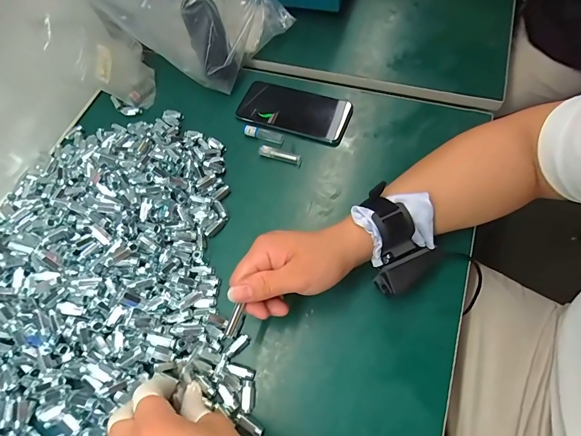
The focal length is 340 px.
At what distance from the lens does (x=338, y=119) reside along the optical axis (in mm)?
448

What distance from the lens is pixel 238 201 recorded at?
427 millimetres

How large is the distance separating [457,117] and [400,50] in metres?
0.152

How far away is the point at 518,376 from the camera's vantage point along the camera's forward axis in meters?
0.426

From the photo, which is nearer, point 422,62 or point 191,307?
point 191,307

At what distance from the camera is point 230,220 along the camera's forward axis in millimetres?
416

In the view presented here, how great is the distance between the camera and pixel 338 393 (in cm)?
32.2

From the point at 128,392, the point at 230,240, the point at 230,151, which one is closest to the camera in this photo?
the point at 128,392

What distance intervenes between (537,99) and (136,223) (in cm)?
87.4

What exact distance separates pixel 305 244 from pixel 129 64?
1.369 feet

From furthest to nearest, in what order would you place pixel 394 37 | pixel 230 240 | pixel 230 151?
pixel 394 37 > pixel 230 151 > pixel 230 240

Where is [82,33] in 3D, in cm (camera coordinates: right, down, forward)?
(-27.6, -24.5, 44.5)

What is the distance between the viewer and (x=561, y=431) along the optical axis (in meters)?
0.345

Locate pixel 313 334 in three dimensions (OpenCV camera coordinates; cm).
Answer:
(2.4, 12.0, 34.8)

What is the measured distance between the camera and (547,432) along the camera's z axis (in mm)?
385

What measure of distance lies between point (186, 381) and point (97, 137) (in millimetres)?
354

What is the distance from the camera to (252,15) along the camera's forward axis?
0.490m

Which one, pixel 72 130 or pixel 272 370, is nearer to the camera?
pixel 272 370

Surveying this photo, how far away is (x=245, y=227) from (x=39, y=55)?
351 millimetres

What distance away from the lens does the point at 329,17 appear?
1.777 feet

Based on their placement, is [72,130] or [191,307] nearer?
[191,307]

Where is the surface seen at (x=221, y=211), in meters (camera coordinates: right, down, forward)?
(-0.085, -0.008, 0.413)

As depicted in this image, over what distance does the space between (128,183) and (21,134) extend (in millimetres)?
195
